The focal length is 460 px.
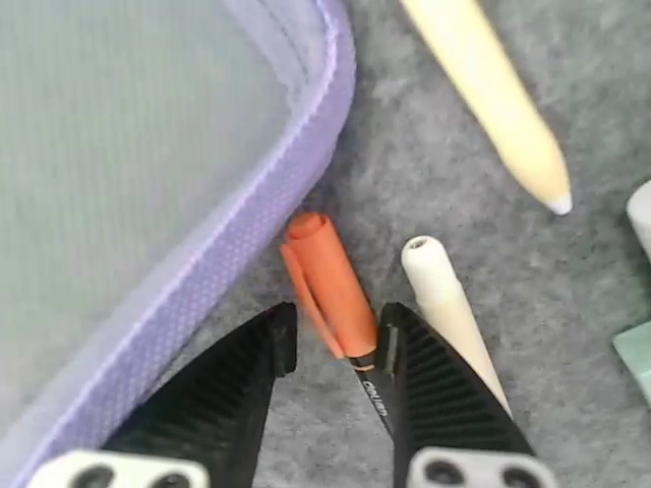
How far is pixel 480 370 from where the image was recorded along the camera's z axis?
127mm

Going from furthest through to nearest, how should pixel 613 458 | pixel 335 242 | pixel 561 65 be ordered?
pixel 613 458 → pixel 335 242 → pixel 561 65

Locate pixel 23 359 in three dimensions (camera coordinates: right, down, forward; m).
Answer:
(-0.096, 0.036, 0.142)

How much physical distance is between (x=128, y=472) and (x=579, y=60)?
0.112m

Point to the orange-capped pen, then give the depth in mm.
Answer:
(328,286), 120 mm

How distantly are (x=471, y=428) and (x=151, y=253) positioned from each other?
0.089m

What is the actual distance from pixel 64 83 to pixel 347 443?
0.427ft

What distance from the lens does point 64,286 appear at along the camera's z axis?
5.07 inches

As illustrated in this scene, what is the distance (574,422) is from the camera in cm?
14.1

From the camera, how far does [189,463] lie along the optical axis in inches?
3.03

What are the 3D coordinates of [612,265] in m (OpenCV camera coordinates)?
(0.070, 0.005, 0.116)

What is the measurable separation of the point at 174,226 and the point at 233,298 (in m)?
0.026

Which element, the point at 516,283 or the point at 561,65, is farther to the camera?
the point at 516,283

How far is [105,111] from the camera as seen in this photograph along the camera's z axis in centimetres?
10.6

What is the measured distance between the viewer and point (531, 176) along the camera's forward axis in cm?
10.4

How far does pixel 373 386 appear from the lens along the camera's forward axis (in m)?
0.134

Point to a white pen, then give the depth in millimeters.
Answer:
[449, 304], 121 millimeters

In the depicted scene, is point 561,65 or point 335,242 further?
point 335,242

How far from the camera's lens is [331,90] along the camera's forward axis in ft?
0.293
